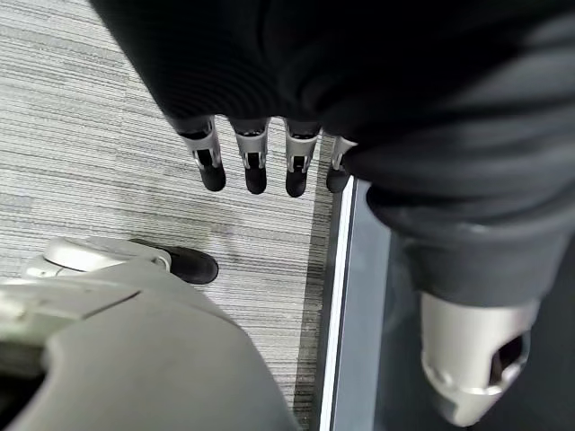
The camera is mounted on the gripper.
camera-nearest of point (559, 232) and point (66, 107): point (559, 232)
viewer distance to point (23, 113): 63cm
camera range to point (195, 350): 12cm
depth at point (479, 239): 6cm
